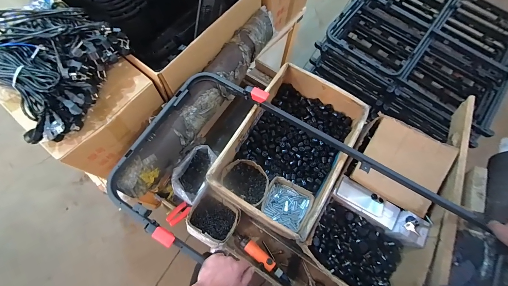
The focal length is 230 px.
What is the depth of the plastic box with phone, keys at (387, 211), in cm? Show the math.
Edge pixels: (335, 187), (426, 239)
Real span ≈ 34.7 cm
Span in pixels = √((426 − 335)² + (239 − 187)²) = 105 px
Depth = focal length × real span ÷ span in pixels = 230 × 34.7 ÷ 105 = 76.0 cm
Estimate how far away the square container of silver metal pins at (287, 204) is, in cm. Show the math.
Edge pixels: (268, 187), (310, 209)
Real span ≈ 16.4 cm
Span in pixels = √((310 − 268)² + (209 − 187)²) = 47 px
Depth = focal length × real span ÷ span in pixels = 230 × 16.4 ÷ 47 = 80.3 cm
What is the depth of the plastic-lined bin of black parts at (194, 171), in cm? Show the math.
Edge pixels: (207, 145), (177, 196)
Real span ≈ 20.9 cm
Span in pixels = √((207 − 177)² + (196 − 145)²) = 59 px
Depth = focal length × real span ÷ span in pixels = 230 × 20.9 ÷ 59 = 81.5 cm
